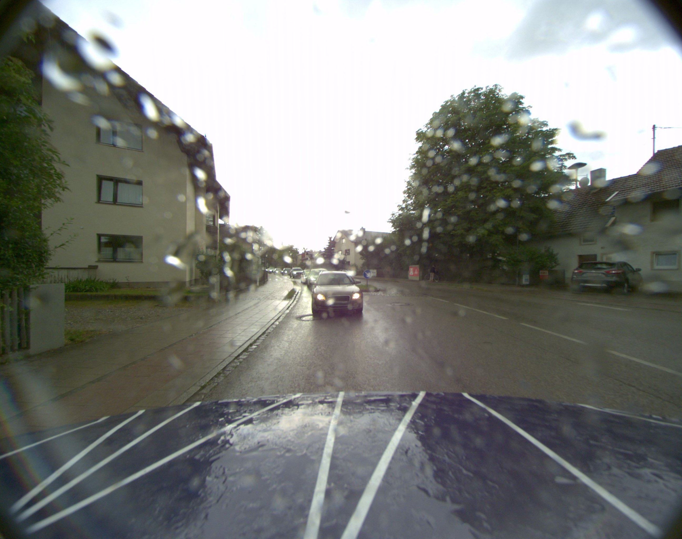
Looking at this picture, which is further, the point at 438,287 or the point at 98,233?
the point at 438,287

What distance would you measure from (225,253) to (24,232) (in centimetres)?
1712

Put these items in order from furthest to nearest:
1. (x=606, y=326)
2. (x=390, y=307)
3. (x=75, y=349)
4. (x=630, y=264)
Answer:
1. (x=630, y=264)
2. (x=390, y=307)
3. (x=606, y=326)
4. (x=75, y=349)

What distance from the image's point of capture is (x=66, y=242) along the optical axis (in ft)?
14.0

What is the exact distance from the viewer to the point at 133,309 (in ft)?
28.8

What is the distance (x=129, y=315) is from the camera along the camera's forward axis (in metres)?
7.79

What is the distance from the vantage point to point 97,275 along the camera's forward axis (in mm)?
11885

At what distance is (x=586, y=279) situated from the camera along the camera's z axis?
11614mm

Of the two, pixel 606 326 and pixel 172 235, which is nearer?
pixel 606 326

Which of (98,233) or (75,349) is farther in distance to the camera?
(98,233)

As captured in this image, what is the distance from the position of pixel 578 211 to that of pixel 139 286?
2878 centimetres

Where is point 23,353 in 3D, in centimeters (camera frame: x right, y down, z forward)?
(-513, 130, 385)

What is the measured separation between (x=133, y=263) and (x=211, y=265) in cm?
393

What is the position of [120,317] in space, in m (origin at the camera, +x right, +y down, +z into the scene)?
(-6.98, 1.43, 7.55)

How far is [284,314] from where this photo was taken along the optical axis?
8901mm

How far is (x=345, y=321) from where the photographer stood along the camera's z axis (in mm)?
7454

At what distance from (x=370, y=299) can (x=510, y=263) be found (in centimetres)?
1004

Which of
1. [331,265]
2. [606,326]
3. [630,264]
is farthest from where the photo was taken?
[331,265]

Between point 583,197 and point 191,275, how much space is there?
29517 millimetres

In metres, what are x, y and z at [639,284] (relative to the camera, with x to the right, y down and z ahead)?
(15.40, 0.66, 12.41)

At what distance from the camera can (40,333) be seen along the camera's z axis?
4069mm

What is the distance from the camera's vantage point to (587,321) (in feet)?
22.0

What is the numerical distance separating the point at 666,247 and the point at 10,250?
24030 mm
